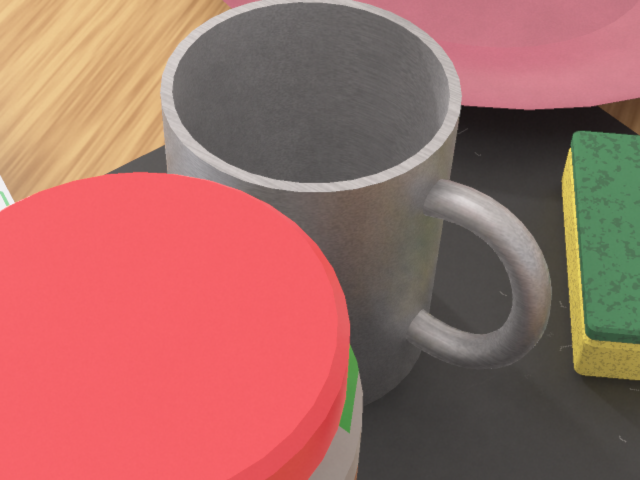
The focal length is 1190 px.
Depth to point (x=201, y=409), please.
(A) 0.170 m
(B) 0.256 m
(C) 0.113 m
Answer:
(A) 0.170 m
distance the mug @ (x=346, y=125) and point (x=201, y=409)
(A) 0.141 m
(B) 0.199 m
(C) 0.099 m
(D) 0.070 m
Answer:
(B) 0.199 m
Range to the mug @ (x=346, y=125)?
(A) 0.571 m
(B) 0.359 m
Answer:
(B) 0.359 m
Could you figure out which of point (x=441, y=289) and point (x=37, y=333) is farther away?
(A) point (x=441, y=289)
(B) point (x=37, y=333)
Answer:
(A) point (x=441, y=289)
Compute the depth of point (x=170, y=428) in camera coordinates.
(A) 0.288 m
(B) 0.168 m
(C) 0.057 m
(D) 0.098 m
Answer:
(B) 0.168 m
